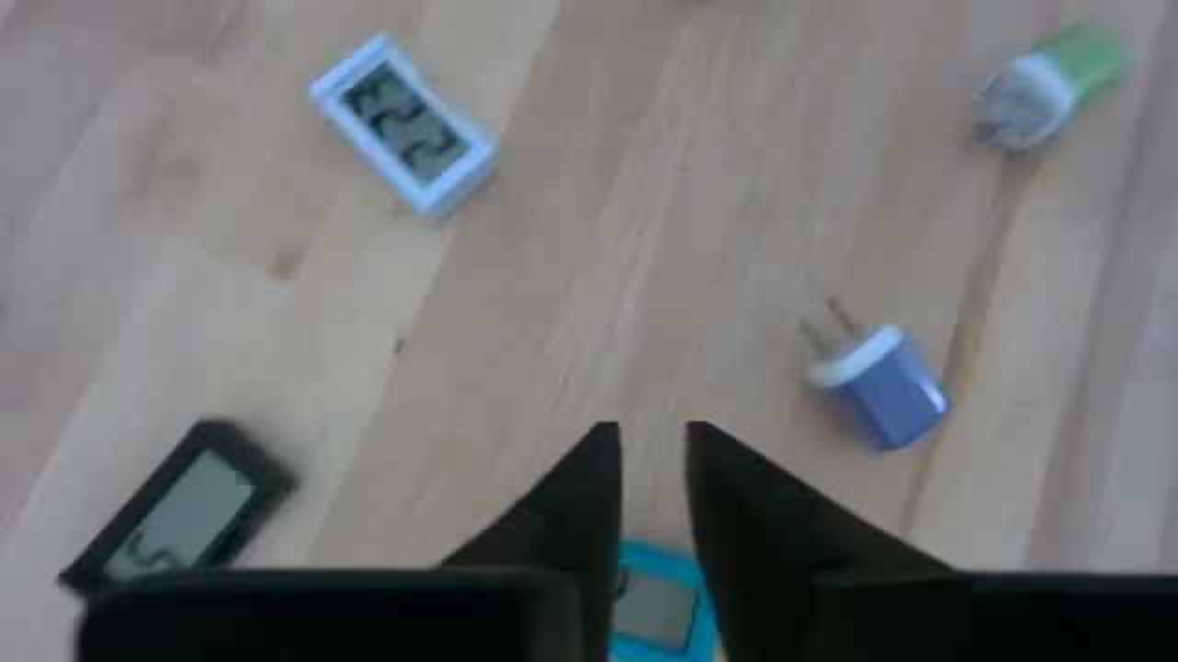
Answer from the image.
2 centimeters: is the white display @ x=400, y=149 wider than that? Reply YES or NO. YES.
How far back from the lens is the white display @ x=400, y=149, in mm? 208 millimeters.
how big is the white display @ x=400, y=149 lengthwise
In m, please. 0.064 meters.
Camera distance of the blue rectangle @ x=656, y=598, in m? 0.189 meters.
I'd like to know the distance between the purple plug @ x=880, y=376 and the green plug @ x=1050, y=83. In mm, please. 127 millimeters.
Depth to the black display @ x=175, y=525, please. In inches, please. 7.1 inches.
